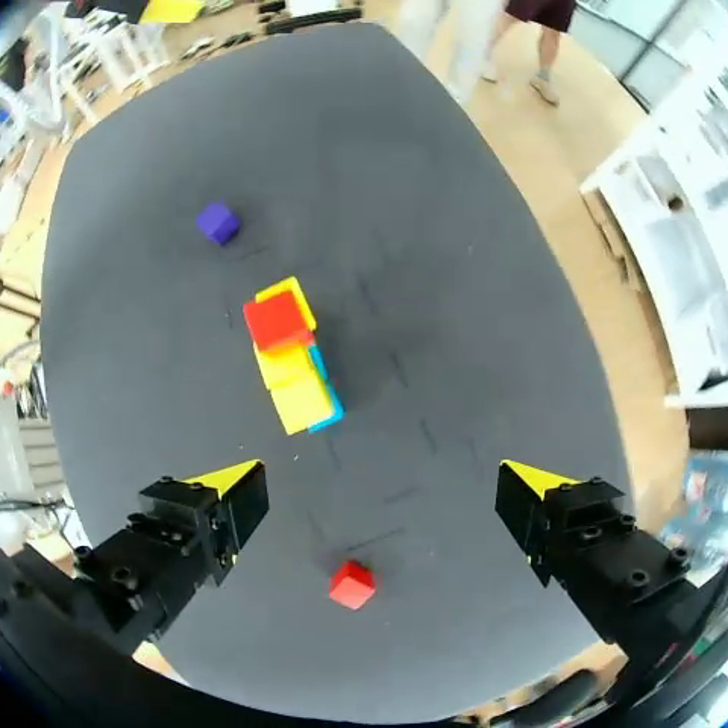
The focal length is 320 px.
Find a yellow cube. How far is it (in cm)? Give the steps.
Location: (304, 402)
Edges: (292, 381), (313, 423)
Size in the image = √((313 - 292)² + (423 - 381)²) = 47 px
Physical size ≈ 2.9 cm
Distance from the camera = focal length × physical size / size in the image = 320 × 2.9 / 47 = 19.7 cm
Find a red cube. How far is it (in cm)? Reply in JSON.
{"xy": [273, 319], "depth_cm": 16.6}
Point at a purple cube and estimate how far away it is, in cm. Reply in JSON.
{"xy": [217, 220], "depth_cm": 26.1}
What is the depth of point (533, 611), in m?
0.262
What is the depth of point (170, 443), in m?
0.254
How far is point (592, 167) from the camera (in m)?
1.266
